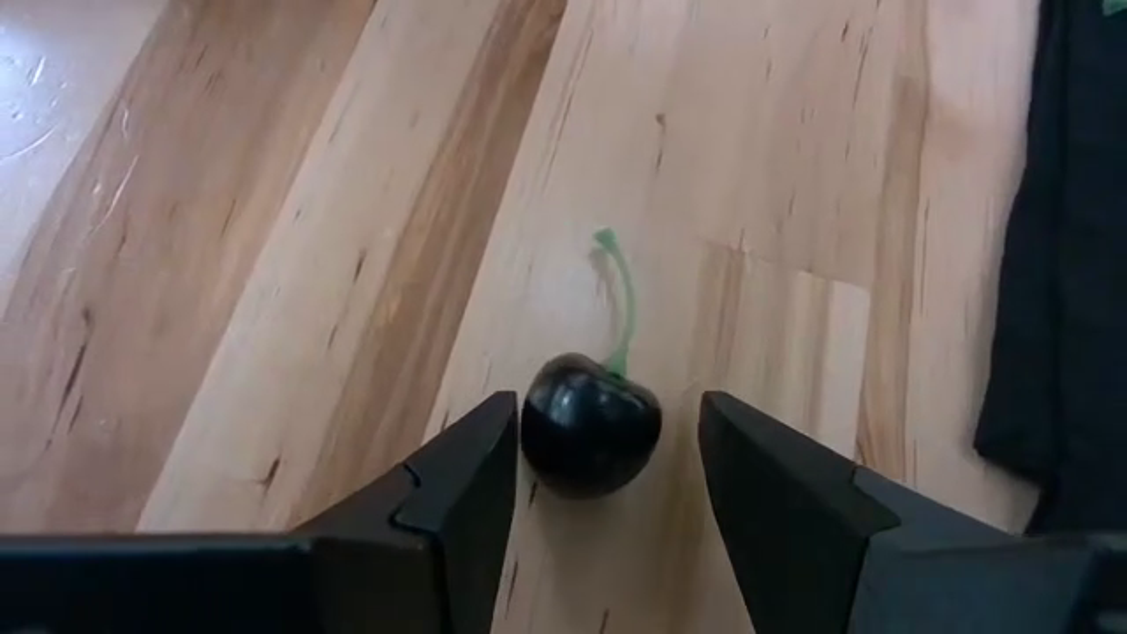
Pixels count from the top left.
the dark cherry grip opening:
2.5 centimetres
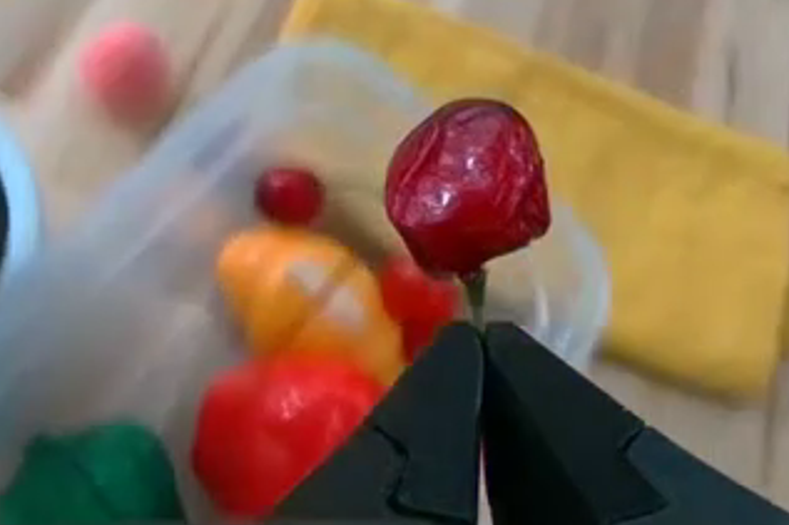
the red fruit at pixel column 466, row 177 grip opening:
2.1 centimetres
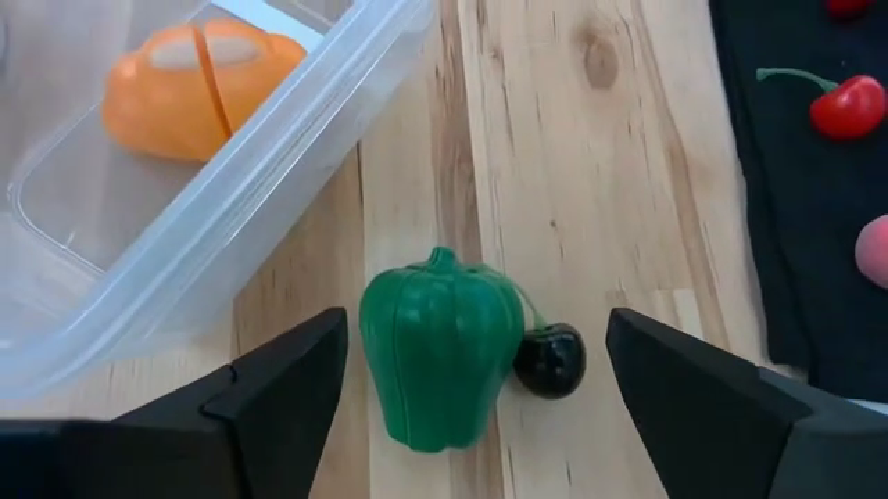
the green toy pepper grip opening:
4.6 centimetres
